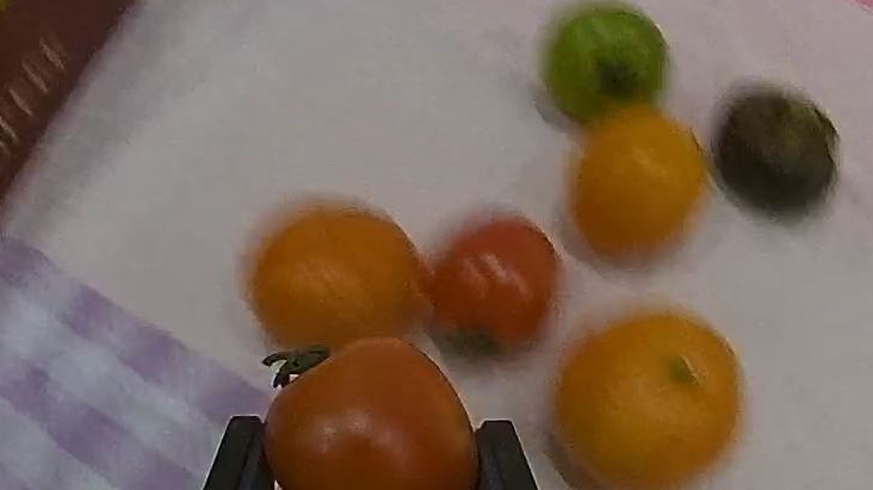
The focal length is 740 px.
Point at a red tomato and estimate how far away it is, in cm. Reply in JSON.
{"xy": [499, 272], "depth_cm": 15.5}
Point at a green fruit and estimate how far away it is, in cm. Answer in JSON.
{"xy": [605, 56], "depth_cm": 18.6}
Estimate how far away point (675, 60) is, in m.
0.223
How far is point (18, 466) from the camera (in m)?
0.161
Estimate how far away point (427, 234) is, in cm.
19.1
